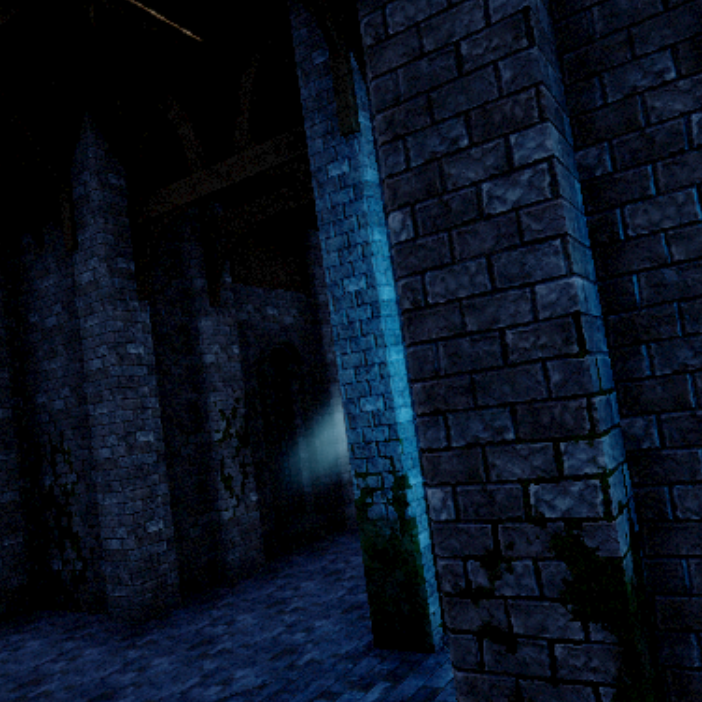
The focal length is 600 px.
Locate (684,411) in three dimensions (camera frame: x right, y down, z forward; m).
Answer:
(1.73, 0.31, 2.94)

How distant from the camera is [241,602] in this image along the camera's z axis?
10.1m

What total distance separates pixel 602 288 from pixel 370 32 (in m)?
1.97

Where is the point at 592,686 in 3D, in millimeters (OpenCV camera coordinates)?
(1152, 1585, 2728)

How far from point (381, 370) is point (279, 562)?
6847 millimetres

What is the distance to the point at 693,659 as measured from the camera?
2912 mm

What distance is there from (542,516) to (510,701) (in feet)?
3.19

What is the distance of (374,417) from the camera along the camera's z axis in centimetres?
723

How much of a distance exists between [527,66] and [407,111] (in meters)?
0.69

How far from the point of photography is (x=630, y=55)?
3.10 m

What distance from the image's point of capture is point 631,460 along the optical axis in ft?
10.1

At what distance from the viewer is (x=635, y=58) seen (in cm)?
308

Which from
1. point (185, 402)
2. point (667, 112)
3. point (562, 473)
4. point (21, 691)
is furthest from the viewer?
point (185, 402)

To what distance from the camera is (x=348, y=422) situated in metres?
7.45

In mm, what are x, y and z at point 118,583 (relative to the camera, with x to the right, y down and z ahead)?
(-3720, 3780, 10043)

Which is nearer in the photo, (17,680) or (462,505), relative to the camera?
(462,505)

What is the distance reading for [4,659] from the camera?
30.0 feet

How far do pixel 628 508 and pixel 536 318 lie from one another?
42.9 inches

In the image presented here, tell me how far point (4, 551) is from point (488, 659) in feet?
36.6

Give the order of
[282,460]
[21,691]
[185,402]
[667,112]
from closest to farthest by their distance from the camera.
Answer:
[667,112] → [21,691] → [185,402] → [282,460]

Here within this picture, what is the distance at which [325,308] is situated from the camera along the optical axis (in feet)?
49.8

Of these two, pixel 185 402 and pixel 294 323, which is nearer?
pixel 185 402

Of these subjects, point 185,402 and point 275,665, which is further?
point 185,402
